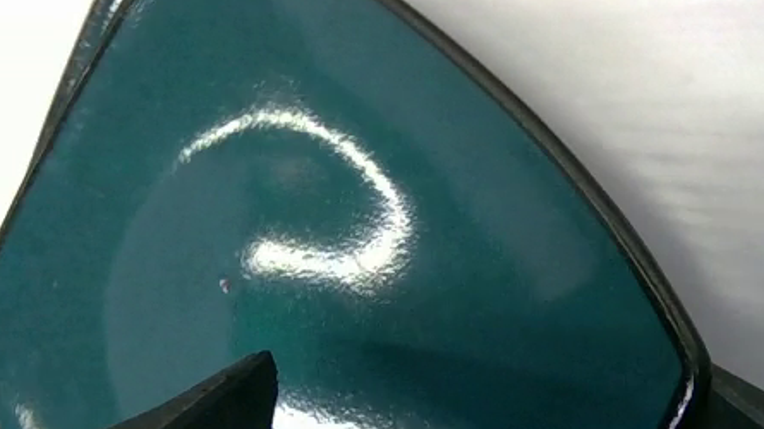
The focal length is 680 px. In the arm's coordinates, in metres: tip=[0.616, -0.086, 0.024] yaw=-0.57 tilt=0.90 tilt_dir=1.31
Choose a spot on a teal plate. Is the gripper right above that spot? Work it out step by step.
Teal plate: at (280, 169)
Where the gripper would land: (468, 368)
Gap right in the image ≈ -0.049 m
Gap up in the image ≈ 0.047 m
Image right, in the arm's axes = (cos(yaw), sin(yaw)) = (cos(-0.57), sin(-0.57)) = (0.842, -0.540)
Image up, in the arm's axes = (-sin(yaw), cos(yaw)) = (0.540, 0.842)
Move = gap right × image right + gap up × image up = -0.049 × (0.842, -0.540) + 0.047 × (0.540, 0.842) = (-0.016, 0.066) m
Target = tip + move = (0.616, -0.086) + (-0.016, 0.066) = (0.600, -0.020) m
Distance to move = √((-0.016)² + 0.066²) = 0.068 m
Lined up (within 0.02 m)? 0.068 ≥ 0.02, so no
